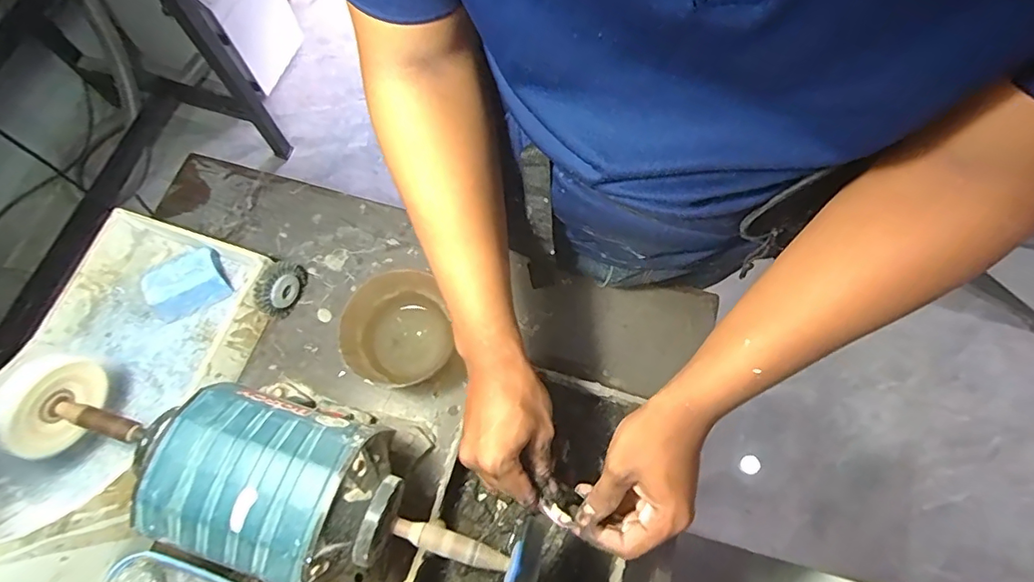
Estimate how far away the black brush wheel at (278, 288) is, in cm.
60.7
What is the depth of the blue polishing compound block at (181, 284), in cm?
60.8
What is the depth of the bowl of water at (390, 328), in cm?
57.8
